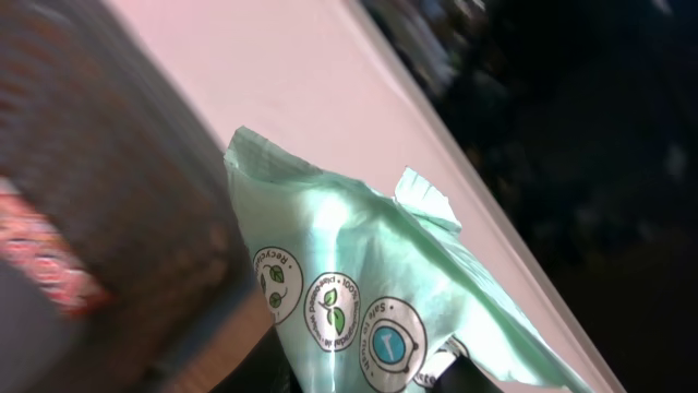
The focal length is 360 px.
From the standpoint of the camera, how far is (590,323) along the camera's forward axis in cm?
72.5

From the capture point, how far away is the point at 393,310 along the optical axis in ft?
0.223

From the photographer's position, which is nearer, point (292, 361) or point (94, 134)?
point (292, 361)

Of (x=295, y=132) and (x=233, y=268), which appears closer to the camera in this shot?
(x=233, y=268)

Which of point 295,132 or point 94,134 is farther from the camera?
point 295,132

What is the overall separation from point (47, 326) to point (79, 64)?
252 millimetres

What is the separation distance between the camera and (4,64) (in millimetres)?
284

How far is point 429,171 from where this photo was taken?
2.055 feet

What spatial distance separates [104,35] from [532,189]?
65.7cm

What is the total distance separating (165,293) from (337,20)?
0.467 m

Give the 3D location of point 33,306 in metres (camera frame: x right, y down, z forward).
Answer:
(-0.309, 0.106, 0.340)

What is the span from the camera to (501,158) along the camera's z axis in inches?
25.31

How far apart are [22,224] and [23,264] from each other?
0.131 feet

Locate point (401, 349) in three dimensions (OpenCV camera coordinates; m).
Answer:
(0.009, 0.028, 0.065)

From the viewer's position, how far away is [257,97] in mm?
561

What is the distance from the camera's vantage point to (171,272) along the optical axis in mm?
332

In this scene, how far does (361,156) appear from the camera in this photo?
61.2 cm

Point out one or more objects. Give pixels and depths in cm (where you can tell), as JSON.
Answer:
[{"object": "green packet", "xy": [360, 295]}, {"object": "red packet", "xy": [45, 257], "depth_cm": 34.7}]
